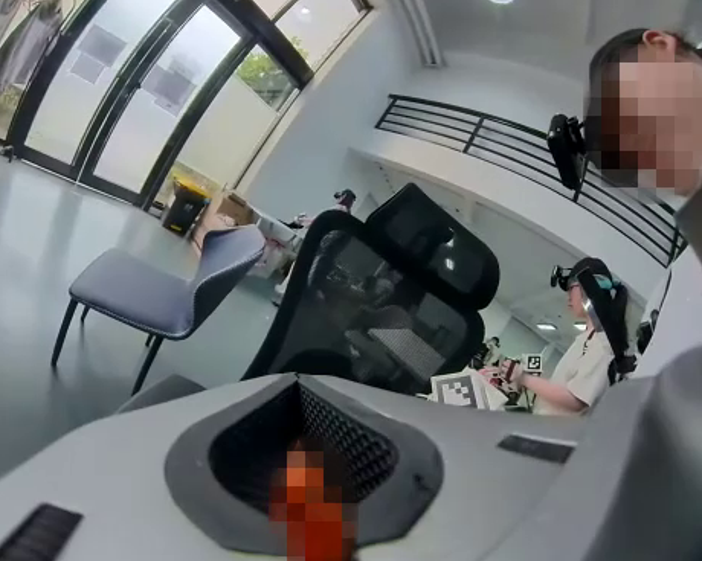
i need the depth for pixel [138, 157]
I need it in centimetres.
Answer:
155 cm
Tell me if pixel [492, 112] is beyond 200 cm from the camera. True or false?
Answer:
true
does the camera sit more than 30 cm from pixel [463, 304]
True or false?
Answer:
true
Estimate how far pixel [138, 157] lies from pixel [132, 313] in the physical scene. I need it in centimetres.
Answer:
231 cm
pixel [112, 174] vs pixel [132, 313], which is further away
Answer:
pixel [112, 174]
Report the depth difference of pixel [272, 218] with respect to pixel [188, 272]. I need it in centimetres.
Answer:
87 cm
